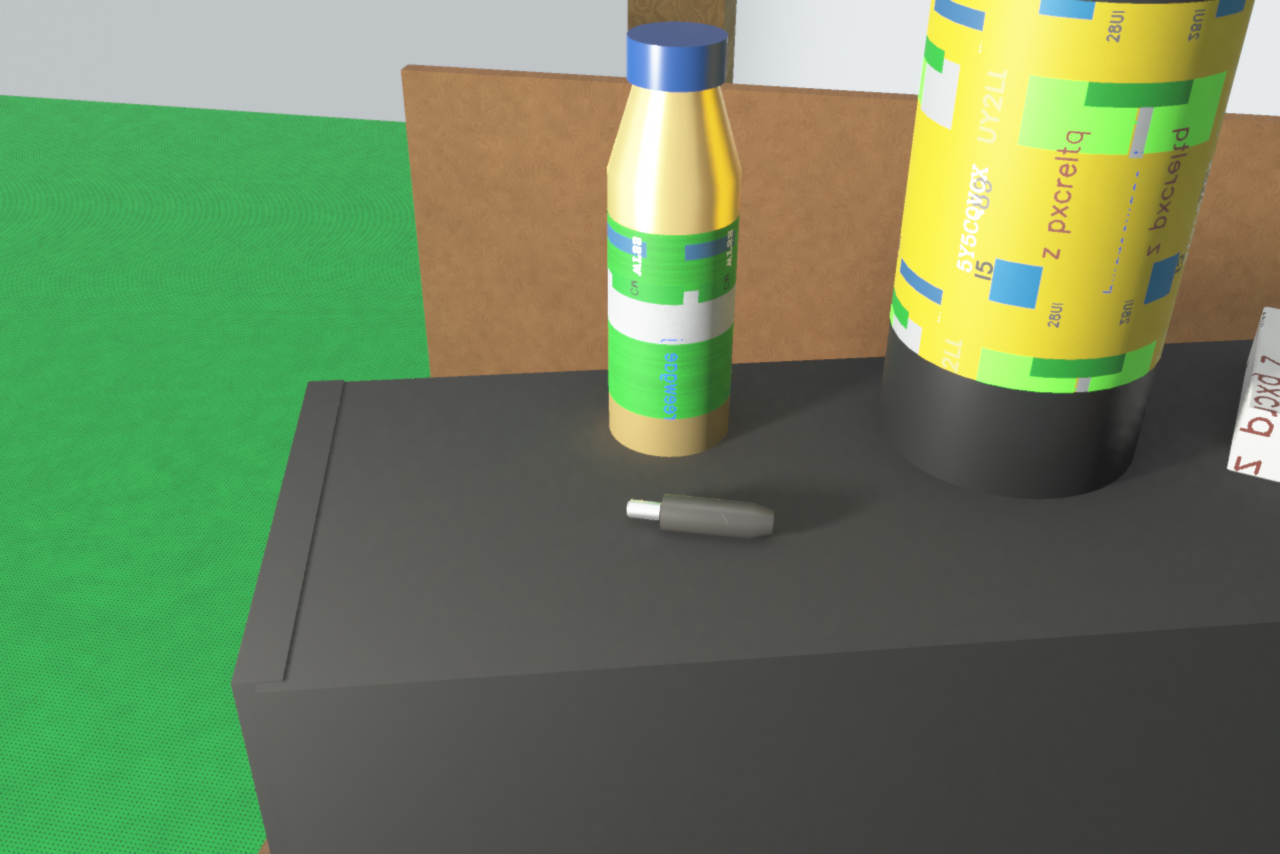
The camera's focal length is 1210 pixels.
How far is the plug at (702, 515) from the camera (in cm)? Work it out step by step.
Actual span ~ 4.5 cm
Opposite edges: (627, 507), (773, 523)
Span in pixels = sqrt((773 - 627)**2 + (523 - 507)**2) = 147 px
Depth = focal length * actual span / span in pixels = 1210 * 4.5 / 147 = 37.0 cm
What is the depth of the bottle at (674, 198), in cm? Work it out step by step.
Actual span ~ 14.0 cm
Opposite edges: (674, 22), (674, 456)
Span in pixels = 456 - 22 = 434 px
Depth = focal length * actual span / span in pixels = 1210 * 14.0 / 434 = 39.0 cm
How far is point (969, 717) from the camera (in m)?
0.348
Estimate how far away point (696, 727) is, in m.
0.338
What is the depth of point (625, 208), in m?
0.371
